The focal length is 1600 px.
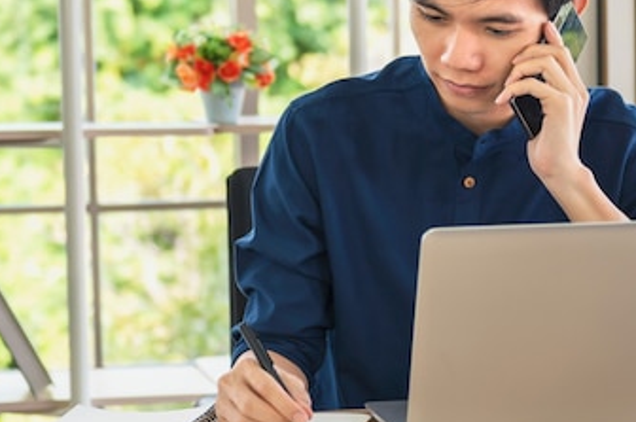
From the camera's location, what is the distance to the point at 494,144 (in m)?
2.01

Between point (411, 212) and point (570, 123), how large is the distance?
0.24 metres

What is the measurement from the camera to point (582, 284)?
4.69ft

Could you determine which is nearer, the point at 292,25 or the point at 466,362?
the point at 466,362

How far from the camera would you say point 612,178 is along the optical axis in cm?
205

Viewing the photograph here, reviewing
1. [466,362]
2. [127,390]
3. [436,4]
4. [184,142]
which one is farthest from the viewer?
[184,142]

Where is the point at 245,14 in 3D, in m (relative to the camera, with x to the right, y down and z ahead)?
(-0.15, -0.42, 3.39)

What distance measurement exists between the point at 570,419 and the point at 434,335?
0.56 ft

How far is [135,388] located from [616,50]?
3.75ft

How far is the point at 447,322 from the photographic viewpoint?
143cm

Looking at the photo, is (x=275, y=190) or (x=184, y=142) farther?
(x=184, y=142)

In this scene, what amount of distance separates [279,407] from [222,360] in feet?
5.78

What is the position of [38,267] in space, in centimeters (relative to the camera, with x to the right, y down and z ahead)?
(-94, 19, 549)

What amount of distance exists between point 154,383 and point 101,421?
1.46m

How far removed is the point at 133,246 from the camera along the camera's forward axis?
561 cm

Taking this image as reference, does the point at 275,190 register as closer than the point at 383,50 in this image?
Yes

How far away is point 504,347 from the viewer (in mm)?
1449

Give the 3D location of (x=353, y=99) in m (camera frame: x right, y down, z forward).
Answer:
(0.05, -0.15, 2.08)

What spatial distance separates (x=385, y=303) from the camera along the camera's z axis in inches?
80.0

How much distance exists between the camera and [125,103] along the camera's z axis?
613 centimetres

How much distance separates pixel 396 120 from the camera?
2056mm

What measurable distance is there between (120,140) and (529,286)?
429 centimetres

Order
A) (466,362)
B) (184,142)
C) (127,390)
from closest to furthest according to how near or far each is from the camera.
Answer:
(466,362)
(127,390)
(184,142)
